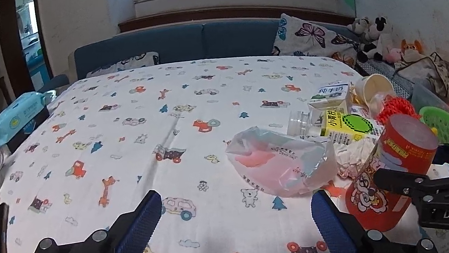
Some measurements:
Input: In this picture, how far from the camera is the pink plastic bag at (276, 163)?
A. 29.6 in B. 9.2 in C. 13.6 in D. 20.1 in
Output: B
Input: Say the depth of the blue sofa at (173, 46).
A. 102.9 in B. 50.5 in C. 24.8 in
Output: B
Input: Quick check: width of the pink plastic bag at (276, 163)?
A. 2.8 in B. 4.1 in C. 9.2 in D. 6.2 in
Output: A
